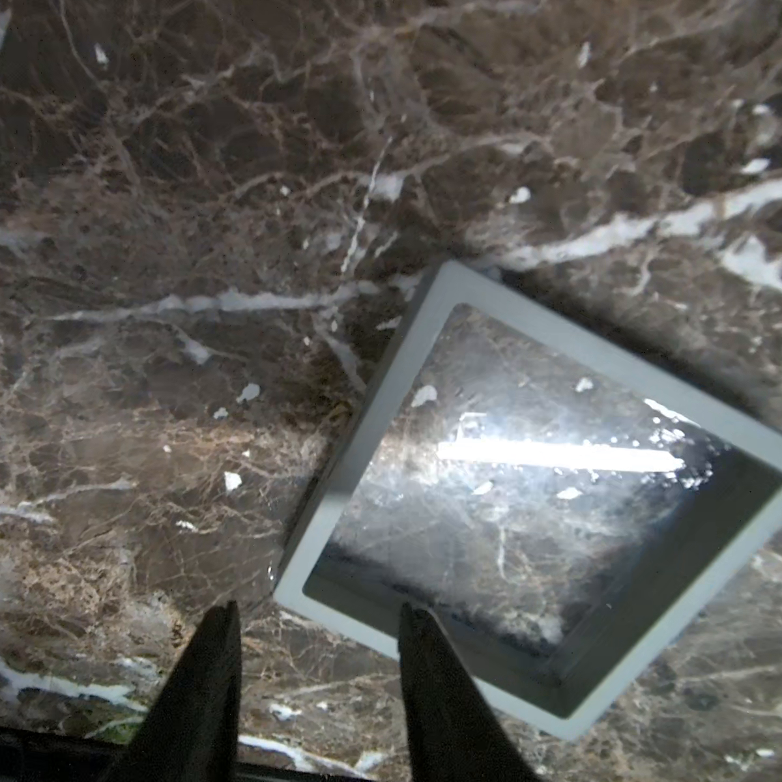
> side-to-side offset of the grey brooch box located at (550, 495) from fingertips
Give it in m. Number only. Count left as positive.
-0.070
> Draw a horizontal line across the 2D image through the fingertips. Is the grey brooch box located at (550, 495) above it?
yes
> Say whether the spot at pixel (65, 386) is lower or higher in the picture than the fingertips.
higher
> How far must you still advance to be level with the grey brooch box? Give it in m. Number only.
0.046
